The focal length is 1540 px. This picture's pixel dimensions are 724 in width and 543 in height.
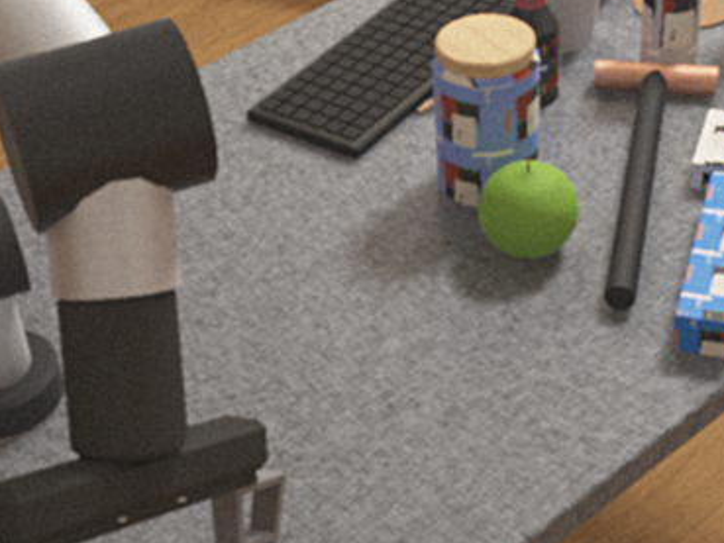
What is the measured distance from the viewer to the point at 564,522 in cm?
106.4

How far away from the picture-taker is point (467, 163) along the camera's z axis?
4.259ft

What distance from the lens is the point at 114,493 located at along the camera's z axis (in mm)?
636

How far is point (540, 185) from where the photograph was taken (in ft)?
4.033

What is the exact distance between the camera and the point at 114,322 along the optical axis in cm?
62.8

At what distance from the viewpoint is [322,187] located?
1371 mm

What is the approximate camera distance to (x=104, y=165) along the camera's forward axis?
61.3 centimetres

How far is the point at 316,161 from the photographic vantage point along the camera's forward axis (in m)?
1.403

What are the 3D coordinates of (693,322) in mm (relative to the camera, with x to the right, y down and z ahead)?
(245, 38, 1153)

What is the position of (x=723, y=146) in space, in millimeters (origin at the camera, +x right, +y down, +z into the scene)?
(308, -107, 1331)

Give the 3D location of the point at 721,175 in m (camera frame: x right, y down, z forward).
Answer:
(0.296, -0.079, 1.285)

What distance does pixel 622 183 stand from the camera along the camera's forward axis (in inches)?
52.95
